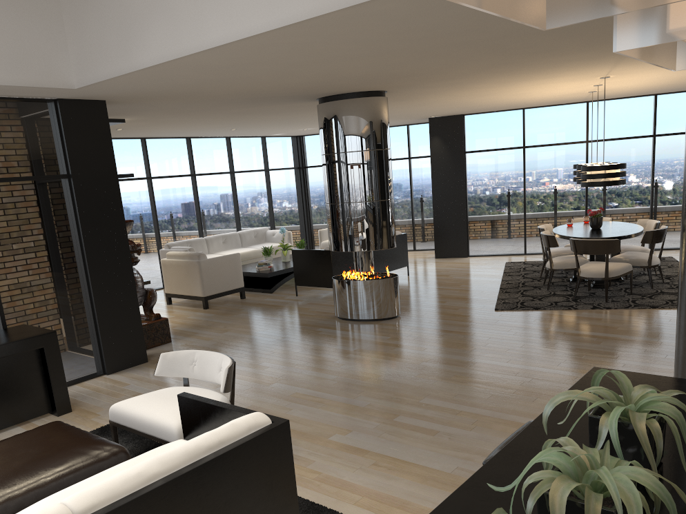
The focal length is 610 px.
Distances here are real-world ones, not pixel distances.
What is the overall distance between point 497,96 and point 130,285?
5859 mm

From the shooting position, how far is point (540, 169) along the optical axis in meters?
11.7

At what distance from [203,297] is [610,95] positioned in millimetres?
7449

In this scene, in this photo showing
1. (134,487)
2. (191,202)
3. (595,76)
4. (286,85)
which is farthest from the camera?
(191,202)

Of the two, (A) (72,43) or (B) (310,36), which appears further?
(A) (72,43)

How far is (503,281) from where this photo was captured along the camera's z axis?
9.41 meters

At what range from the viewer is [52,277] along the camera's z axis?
233 inches

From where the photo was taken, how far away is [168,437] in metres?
3.68

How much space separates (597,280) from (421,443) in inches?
178

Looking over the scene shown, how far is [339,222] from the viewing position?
7.56 m

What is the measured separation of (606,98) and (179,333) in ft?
27.2

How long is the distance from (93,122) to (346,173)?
9.21 ft

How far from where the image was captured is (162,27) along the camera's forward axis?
14.9 ft

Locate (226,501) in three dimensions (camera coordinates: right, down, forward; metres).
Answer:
(-0.50, 1.04, 2.50)

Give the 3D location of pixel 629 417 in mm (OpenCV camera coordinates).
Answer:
(701, 392, 1460)

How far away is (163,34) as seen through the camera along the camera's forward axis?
456cm

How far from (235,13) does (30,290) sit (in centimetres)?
338

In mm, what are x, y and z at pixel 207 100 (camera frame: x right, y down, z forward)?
(-1484, -1705, 6872)

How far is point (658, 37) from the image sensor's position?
3.98ft

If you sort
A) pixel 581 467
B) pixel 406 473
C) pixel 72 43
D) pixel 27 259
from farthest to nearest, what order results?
pixel 27 259, pixel 72 43, pixel 406 473, pixel 581 467

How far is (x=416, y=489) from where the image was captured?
3.47 m

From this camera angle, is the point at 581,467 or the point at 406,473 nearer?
the point at 581,467

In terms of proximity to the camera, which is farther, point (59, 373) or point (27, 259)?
point (27, 259)
